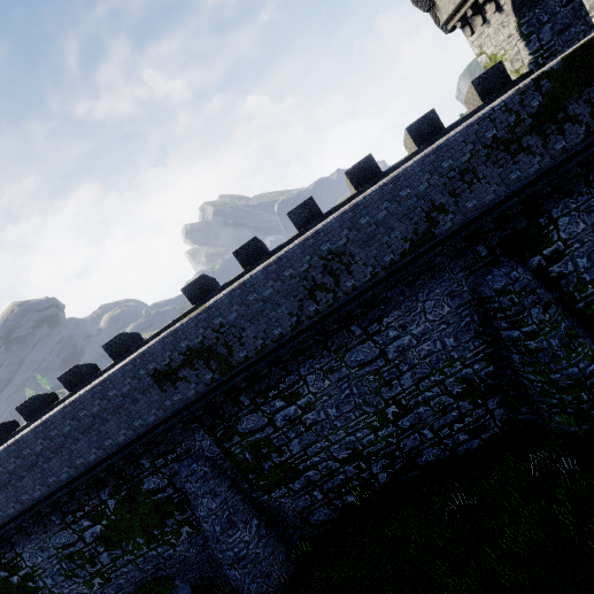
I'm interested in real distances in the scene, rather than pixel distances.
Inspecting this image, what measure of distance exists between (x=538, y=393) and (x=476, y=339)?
2474 mm

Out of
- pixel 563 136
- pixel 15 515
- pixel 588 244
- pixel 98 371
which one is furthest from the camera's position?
pixel 98 371

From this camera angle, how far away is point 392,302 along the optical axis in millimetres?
13205

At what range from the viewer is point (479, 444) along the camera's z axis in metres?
14.5

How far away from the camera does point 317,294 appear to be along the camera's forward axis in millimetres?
12587

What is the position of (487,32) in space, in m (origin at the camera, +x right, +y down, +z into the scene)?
(7.98, -11.14, 15.93)

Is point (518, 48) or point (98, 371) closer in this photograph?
point (518, 48)

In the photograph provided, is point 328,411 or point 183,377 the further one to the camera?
point 328,411

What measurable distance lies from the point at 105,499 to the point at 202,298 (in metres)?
9.31

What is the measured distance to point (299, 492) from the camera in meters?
14.9

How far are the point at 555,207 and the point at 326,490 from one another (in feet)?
43.0

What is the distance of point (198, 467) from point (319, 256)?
9384 millimetres

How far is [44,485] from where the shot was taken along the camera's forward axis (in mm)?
14155

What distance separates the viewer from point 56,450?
1382 centimetres

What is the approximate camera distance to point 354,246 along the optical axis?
1224 cm

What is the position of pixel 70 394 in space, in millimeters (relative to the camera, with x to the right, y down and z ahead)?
(-11262, 4852, 17619)

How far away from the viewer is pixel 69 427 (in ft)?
44.6

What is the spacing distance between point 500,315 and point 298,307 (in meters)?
6.72

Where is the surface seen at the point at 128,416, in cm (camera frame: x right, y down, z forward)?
(-639, 451, 1352)

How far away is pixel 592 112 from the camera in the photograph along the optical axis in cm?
1147

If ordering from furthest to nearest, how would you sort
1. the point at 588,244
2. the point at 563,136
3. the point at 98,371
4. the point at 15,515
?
the point at 98,371 → the point at 15,515 → the point at 588,244 → the point at 563,136

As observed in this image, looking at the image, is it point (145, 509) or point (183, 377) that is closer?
point (183, 377)

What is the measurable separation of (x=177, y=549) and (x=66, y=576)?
534 centimetres
